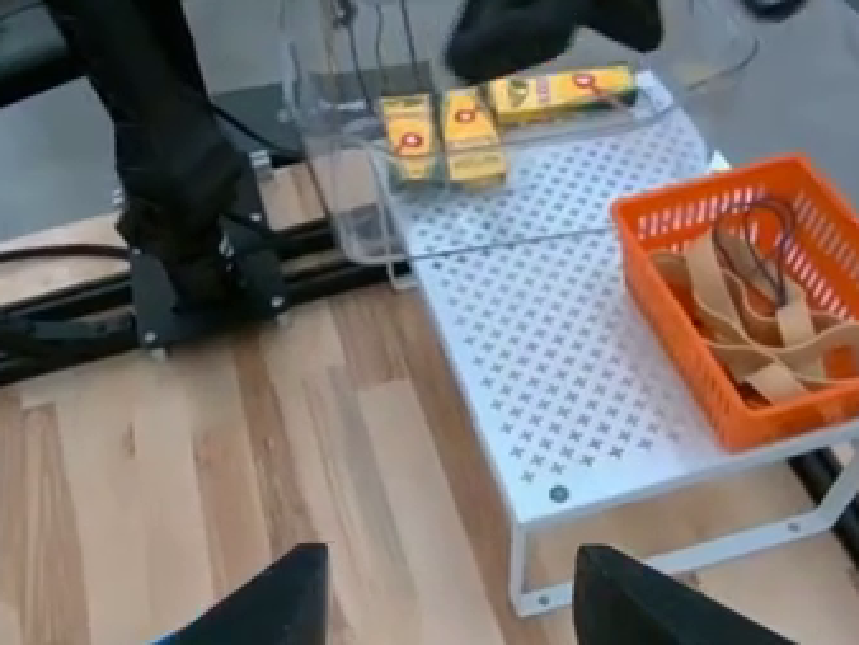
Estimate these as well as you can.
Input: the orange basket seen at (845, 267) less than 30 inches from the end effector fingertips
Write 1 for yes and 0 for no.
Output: 1
